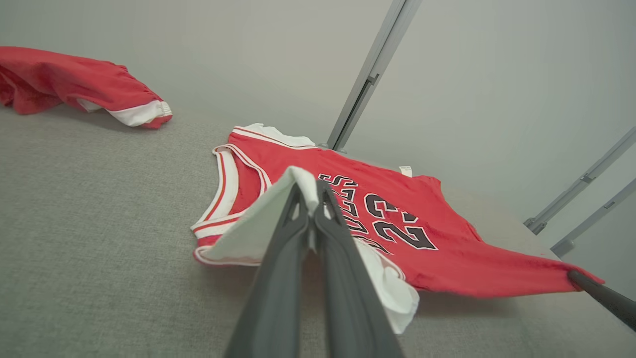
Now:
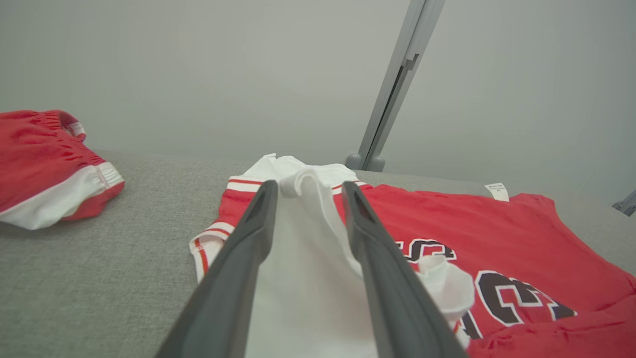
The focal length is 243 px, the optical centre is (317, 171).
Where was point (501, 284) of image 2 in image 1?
[378, 200]
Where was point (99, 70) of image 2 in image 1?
[133, 41]
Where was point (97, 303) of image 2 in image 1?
[167, 163]
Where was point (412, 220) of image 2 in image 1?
[341, 169]
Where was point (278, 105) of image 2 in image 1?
[269, 94]
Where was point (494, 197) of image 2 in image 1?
[402, 173]
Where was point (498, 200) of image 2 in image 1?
[404, 175]
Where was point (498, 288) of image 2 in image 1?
[375, 202]
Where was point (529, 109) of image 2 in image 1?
[460, 129]
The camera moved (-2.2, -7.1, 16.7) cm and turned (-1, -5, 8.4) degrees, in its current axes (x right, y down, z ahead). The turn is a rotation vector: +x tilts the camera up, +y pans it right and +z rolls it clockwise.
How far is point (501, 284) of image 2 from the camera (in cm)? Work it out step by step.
In image 1: (378, 200)
Lens distortion: small
With the camera's turn undone = (378, 200) rotated by (1, 5, -8.4) degrees = (404, 185)
Disparity in y = 185 - 284 = -99 px
Pixels from centre = 185 - 171 = 14 px
Depth = (focal length * move down - pixels from centre * move ahead) / disparity = (243 * (-7.1) - 14 * 16.7) / (-99) = (-1725.3 - 233.8) / (-99) = -1959.1 / (-99) = 19.8 cm
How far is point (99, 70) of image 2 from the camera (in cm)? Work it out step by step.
In image 1: (133, 41)
Lens distortion: too large to triangulate
Estimated depth: about 46.8 cm
